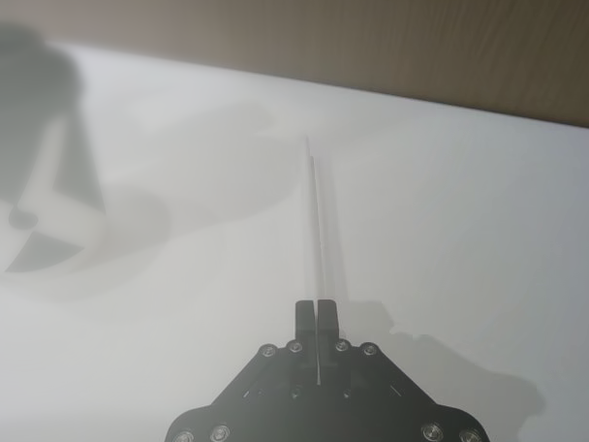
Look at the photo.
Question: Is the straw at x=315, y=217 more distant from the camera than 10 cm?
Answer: yes

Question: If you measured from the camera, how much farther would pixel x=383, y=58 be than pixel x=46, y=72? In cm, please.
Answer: 19.4 cm

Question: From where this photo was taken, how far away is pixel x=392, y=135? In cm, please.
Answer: 31.7 cm

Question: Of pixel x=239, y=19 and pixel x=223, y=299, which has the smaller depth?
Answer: pixel x=223, y=299

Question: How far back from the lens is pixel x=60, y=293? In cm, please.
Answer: 19.3 cm

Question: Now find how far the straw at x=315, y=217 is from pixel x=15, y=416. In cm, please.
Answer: 17.3 cm

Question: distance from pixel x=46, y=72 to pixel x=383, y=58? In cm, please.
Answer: 28.0 cm

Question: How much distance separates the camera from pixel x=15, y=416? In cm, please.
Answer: 15.0 cm

